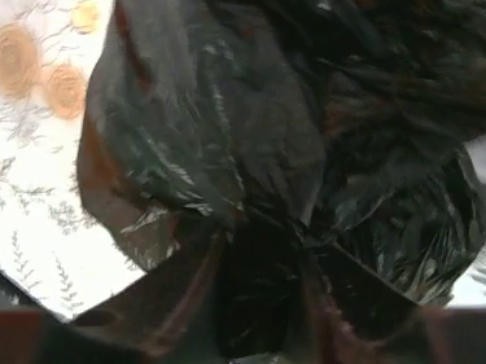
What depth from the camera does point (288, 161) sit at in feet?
0.399

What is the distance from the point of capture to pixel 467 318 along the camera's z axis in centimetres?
3.4

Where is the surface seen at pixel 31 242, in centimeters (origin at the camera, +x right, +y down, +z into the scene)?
(-11.4, 3.2, 31.0)

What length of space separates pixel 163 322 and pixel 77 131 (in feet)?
0.737

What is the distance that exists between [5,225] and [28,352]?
309mm

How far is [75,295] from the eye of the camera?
299 millimetres

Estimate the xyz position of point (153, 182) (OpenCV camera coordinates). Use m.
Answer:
(-0.022, 0.000, 0.142)

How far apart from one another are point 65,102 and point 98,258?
80mm

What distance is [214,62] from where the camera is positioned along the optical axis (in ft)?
0.401

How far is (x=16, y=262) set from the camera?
0.318 meters

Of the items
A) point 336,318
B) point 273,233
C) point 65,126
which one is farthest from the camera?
point 65,126

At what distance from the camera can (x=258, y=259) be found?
4.68 inches

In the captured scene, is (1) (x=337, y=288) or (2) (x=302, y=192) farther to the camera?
(2) (x=302, y=192)

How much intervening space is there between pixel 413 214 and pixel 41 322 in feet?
0.426

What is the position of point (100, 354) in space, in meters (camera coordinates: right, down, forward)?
(-0.010, 0.012, 0.041)

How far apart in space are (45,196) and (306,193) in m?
0.214

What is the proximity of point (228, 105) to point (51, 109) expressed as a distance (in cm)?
19.3

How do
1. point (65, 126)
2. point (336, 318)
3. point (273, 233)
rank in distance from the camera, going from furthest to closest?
point (65, 126) > point (273, 233) > point (336, 318)

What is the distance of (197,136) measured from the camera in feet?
0.418

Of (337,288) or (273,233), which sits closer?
(337,288)

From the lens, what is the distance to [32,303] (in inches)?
12.49

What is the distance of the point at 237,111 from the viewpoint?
0.121 m

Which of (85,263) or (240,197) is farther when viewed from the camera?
(85,263)
